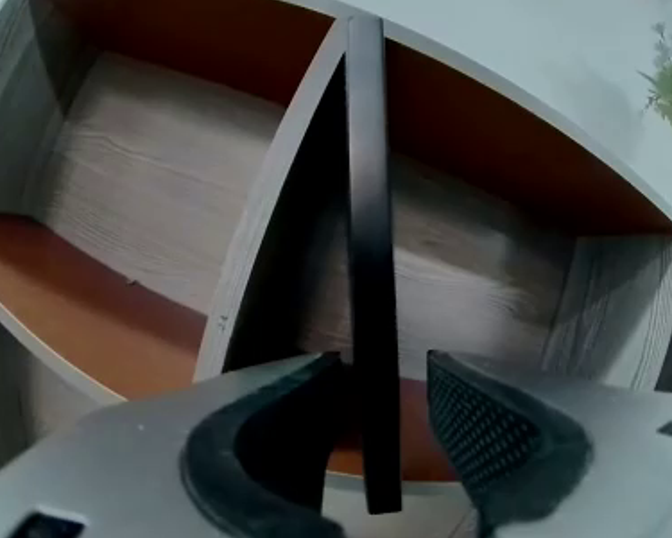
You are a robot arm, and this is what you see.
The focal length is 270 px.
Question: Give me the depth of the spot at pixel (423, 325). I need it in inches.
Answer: 10 in

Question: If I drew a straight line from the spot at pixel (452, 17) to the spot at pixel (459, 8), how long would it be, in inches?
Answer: 1 in

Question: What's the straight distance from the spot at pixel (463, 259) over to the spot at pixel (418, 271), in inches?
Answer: 2 in

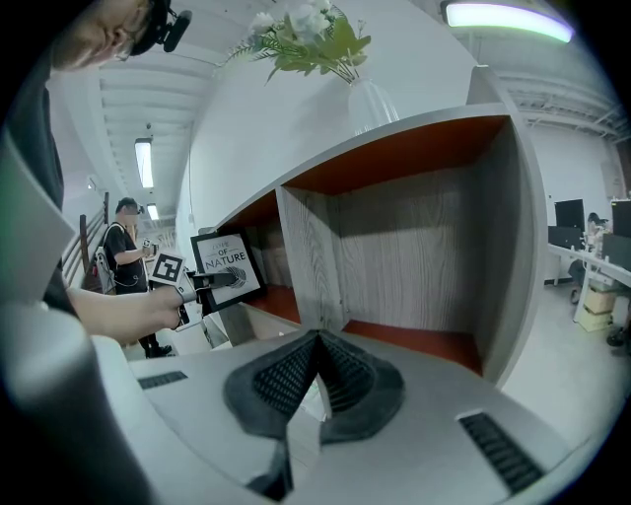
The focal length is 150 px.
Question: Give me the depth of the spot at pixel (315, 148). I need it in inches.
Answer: 11 in

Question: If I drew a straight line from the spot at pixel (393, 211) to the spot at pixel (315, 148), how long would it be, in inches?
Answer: 9 in

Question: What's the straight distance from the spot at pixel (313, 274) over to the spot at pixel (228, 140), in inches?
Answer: 30 in

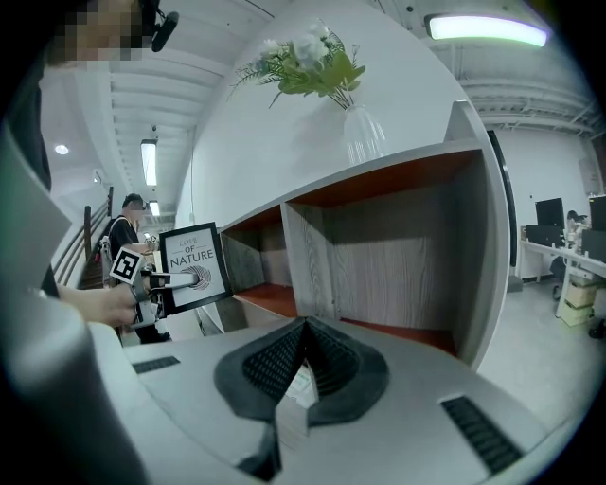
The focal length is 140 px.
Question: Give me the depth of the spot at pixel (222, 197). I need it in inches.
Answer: 28 in

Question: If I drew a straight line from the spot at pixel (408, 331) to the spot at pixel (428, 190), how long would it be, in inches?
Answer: 10 in

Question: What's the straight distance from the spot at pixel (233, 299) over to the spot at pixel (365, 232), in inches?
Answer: 29 in

